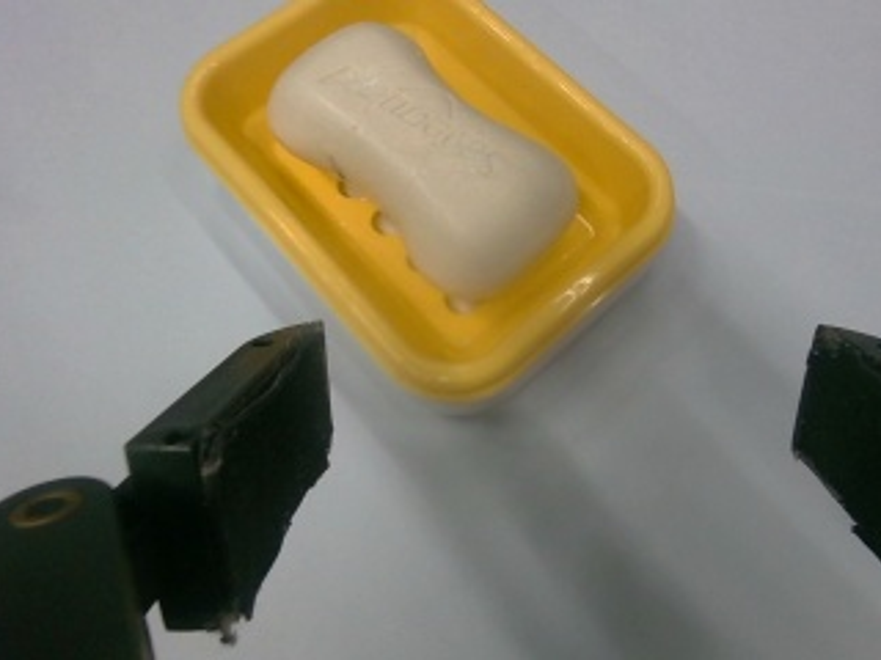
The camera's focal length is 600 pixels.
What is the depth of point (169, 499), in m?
0.06
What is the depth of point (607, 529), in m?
0.17
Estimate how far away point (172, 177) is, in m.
0.20
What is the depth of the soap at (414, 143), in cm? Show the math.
Actual size ≈ 8.6 cm
Edge pixels: (313, 47), (535, 258)
Size in the image = √((535 − 313)² + (258 − 47)²) = 306 px
Distance from the camera = focal length × actual size / size in the image = 600 × 8.6 / 306 = 16.9 cm
